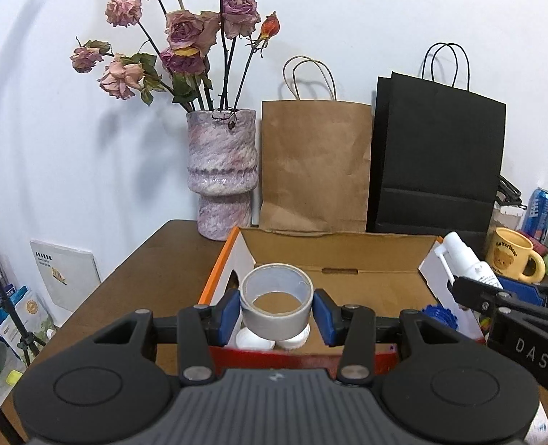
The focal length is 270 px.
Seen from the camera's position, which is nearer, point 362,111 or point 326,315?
point 326,315

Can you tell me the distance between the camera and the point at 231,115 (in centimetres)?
40.4

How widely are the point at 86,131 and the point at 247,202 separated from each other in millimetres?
509

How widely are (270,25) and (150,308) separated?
0.388 metres

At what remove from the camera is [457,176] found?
39.6 cm

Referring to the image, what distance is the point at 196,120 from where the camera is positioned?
41.4 cm

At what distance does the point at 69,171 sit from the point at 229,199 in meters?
0.565

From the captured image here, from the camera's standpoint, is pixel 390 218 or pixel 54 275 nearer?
pixel 390 218

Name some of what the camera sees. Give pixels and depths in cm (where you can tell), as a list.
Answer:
- open cardboard box (337, 247): 40.2 cm
- brown wooden bench (142, 262): 42.4 cm
- blue toothed lid (439, 312)

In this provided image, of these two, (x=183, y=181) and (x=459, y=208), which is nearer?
(x=459, y=208)

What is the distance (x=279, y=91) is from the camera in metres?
0.493

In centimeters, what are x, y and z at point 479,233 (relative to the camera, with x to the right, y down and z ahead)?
(40.7, 2.0, 42.0)

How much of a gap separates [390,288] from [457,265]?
8.91 inches

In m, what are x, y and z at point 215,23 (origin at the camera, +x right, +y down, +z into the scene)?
(-0.081, -0.275, 0.291)

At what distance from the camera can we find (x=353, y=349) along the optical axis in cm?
7.0

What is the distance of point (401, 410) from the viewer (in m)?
0.041

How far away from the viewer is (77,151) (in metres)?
0.598

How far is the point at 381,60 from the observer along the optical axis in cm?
43.5
